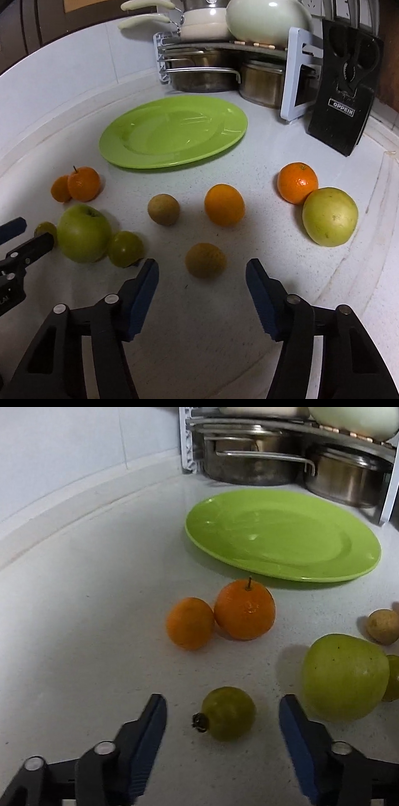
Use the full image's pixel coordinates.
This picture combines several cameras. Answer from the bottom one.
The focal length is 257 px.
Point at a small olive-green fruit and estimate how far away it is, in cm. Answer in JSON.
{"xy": [228, 713], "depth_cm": 12.0}
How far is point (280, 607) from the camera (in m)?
0.197
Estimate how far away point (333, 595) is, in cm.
20.6
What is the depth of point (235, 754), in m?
0.126
